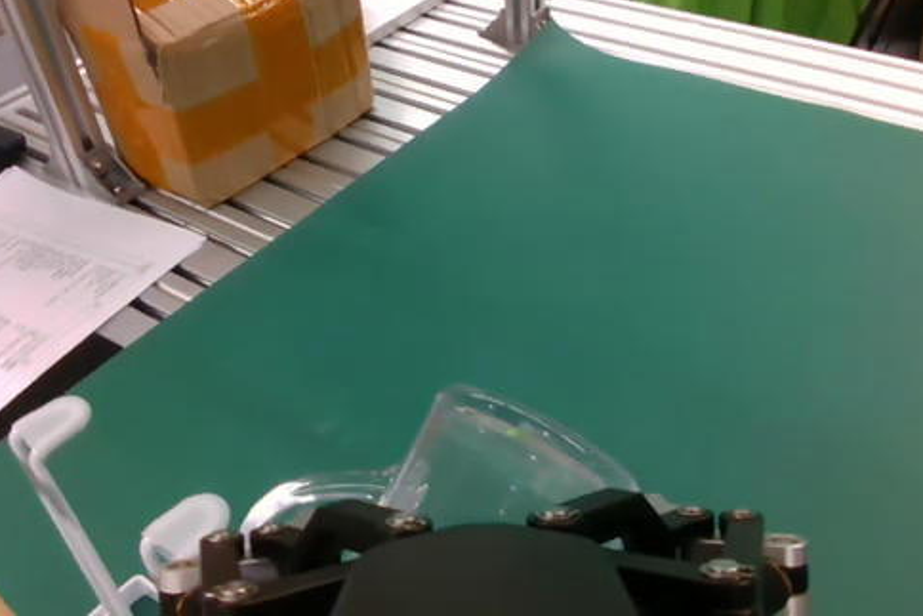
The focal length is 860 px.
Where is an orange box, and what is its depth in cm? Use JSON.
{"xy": [216, 27], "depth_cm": 61.9}
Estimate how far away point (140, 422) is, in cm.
51.8
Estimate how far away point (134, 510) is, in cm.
47.2
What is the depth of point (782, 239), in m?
0.620
